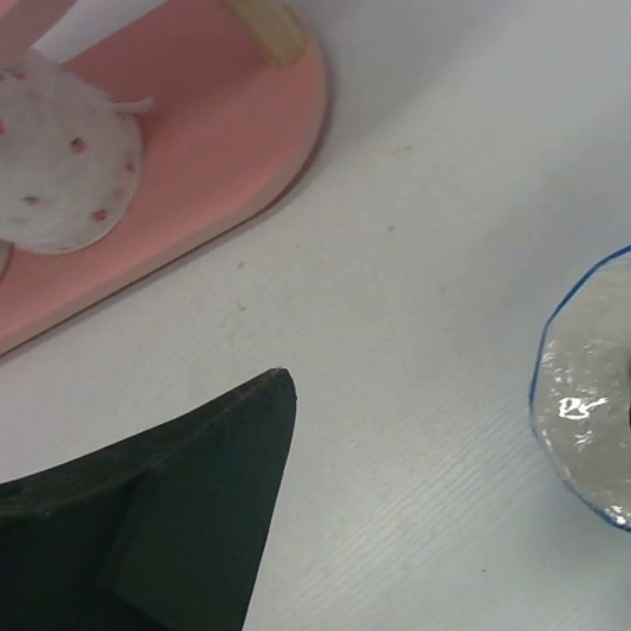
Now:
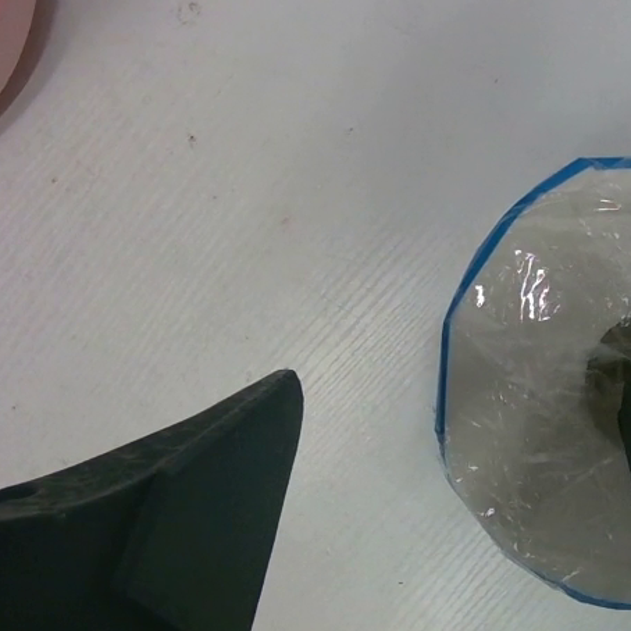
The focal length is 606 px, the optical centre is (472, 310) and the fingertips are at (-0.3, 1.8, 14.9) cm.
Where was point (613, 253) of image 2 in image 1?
out of view
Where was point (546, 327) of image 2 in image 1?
[604, 336]
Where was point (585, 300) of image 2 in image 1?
[630, 322]
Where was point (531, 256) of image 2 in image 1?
[600, 293]
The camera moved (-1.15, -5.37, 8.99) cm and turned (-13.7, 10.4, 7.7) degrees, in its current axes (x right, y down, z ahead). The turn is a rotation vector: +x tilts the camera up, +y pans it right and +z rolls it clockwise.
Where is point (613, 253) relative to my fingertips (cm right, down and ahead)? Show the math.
Same point in image 1: out of view, so can't triangulate
Depth ≈ 14.0 cm
Right of the camera = (x − centre x) × depth / focal length = (613 − 472) × 14.0 / 606 = 3.3 cm
Down from the camera = (y − centre y) × depth / focal length = (253 − 310) × 14.0 / 606 = -1.3 cm
From the fingertips = (right, down, depth) − fingertips = (3.3, -1.3, 14.0) − (-0.3, 1.8, 14.9) = (3.6, -3.1, -0.9) cm
If I closed now, would that point be between the fingertips? no
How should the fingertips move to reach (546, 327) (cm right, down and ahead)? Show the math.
Same point in image 1: (604, 336)
Lens distortion: small
Corrected for the turn = (604, 336) rotated by (13.7, -10.4, -7.7) degrees = (486, 180)
Parallax in y = 180 − 327 = -147 px
Pixels from centre = 180 − 310 = -130 px
Depth = (focal length × move down − pixels from centre × move ahead) / parallax = (606 × (-5.37) − (-130) × 8.99) / (-147) = (-3254.22 − (-1168.7)) / (-147) = -2085.52 / (-147) = 14.2 cm
Right of the camera = (x − centre x) × depth / focal length = (546 − 472) × 14.2 / 606 = 1.7 cm
Down from the camera = (y − centre y) × depth / focal length = (327 − 310) × 14.2 / 606 = 0.4 cm
From the fingertips = (right, down, depth) − fingertips = (1.7, 0.4, 14.2) − (-0.3, 1.8, 14.9) = (2.0, -1.4, -0.7) cm
If I closed now, would that point be between the fingertips? maybe
